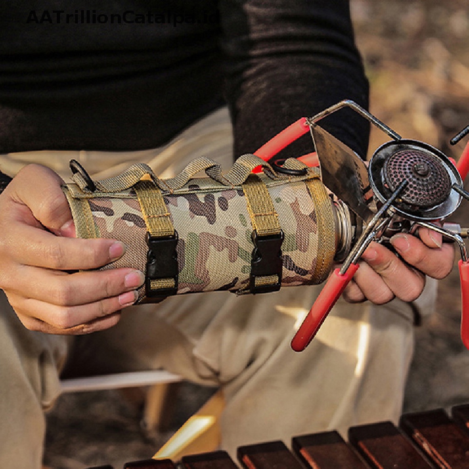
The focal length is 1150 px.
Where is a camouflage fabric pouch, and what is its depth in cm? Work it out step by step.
Pixel: (211, 226)
Edges: (72, 213), (335, 233)
Size in the image = √((335 - 72)² + (233 - 213)²) = 264 px
Actual size ≈ 17.5 cm
Depth = focal length · actual size / size in the image = 1150 · 17.5 / 264 = 76.2 cm
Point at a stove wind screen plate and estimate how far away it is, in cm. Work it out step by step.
Pixel: (344, 173)
Edges: (313, 125), (371, 216)
Size in the image = √((371 - 313)² + (216 - 125)²) = 108 px
Actual size ≈ 7.1 cm
Depth = focal length · actual size / size in the image = 1150 · 7.1 / 108 = 75.6 cm
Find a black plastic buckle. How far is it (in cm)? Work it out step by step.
Pixel: (161, 264)
Edges: (159, 297), (163, 236)
Size in the image = √((163 - 159)² + (297 - 236)²) = 61 px
Actual size ≈ 4.0 cm
Depth = focal length · actual size / size in the image = 1150 · 4.0 / 61 = 75.4 cm
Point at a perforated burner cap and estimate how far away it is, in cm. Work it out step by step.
Pixel: (417, 177)
Edges: (387, 158), (448, 195)
Size in the image = √((448 - 387)² + (195 - 158)²) = 71 px
Actual size ≈ 4.7 cm
Depth = focal length · actual size / size in the image = 1150 · 4.7 / 71 = 76.1 cm
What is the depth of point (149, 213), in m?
0.743
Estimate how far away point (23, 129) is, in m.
0.945
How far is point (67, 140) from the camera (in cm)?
96.2
